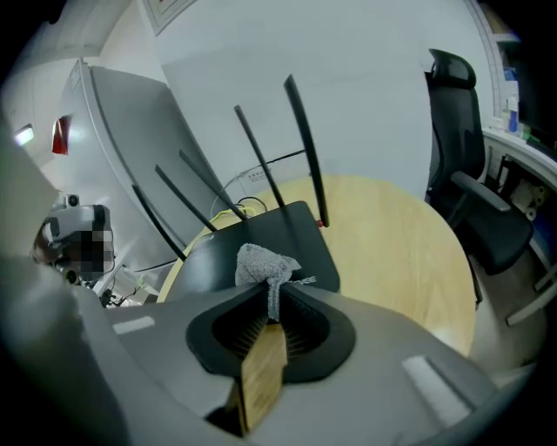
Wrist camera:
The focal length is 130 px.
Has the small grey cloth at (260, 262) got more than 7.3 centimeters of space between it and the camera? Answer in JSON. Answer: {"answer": true}
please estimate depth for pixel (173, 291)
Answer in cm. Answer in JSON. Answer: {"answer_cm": 16.1}
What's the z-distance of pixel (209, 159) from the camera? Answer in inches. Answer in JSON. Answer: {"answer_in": 19.0}
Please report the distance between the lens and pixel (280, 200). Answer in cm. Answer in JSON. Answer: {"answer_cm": 24.4}
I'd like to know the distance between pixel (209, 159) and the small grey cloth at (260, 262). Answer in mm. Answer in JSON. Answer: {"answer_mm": 547}
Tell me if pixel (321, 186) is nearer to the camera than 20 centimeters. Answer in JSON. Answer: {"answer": true}
